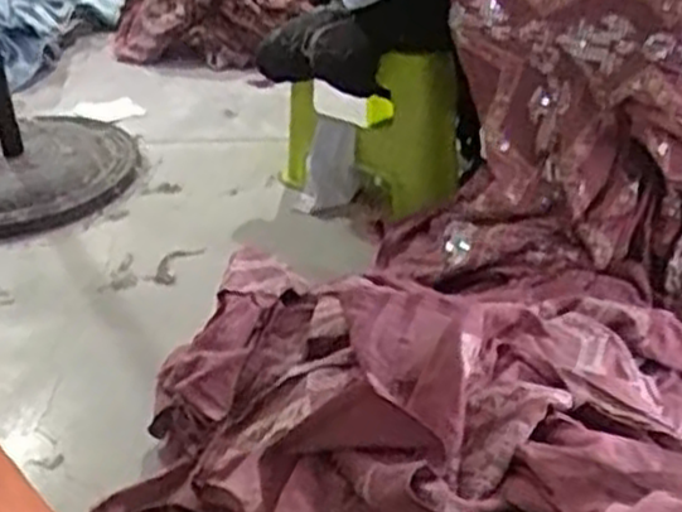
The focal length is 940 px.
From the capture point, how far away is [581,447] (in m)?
0.609

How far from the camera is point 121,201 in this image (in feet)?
4.879

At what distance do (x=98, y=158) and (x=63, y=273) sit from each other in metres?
0.308

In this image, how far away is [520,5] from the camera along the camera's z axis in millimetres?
1098

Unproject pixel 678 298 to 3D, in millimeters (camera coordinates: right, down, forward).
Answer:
(401, 50, 1131)

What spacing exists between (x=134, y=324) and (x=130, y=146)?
498mm

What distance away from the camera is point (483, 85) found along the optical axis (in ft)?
3.828

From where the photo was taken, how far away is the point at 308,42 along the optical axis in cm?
136.6

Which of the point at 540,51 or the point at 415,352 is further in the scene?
the point at 540,51

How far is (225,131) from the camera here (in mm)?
1676

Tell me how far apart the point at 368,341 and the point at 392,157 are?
60.4cm

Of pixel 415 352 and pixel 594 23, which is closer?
pixel 415 352

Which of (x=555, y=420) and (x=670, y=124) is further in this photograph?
(x=670, y=124)

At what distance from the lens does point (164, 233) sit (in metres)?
1.415

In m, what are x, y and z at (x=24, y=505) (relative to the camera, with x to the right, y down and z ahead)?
(-0.121, 0.095, 0.358)

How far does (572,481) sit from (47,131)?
1265 mm

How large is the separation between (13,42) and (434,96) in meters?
1.001

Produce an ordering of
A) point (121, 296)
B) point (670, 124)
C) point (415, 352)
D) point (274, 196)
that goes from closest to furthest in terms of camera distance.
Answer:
1. point (415, 352)
2. point (670, 124)
3. point (121, 296)
4. point (274, 196)

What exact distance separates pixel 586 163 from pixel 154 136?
81.5cm

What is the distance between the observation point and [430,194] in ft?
4.333

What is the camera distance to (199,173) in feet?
5.071

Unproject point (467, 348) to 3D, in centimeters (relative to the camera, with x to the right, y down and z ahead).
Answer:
(9.4, 6.9, 71.0)

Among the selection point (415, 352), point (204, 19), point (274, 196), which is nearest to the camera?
point (415, 352)
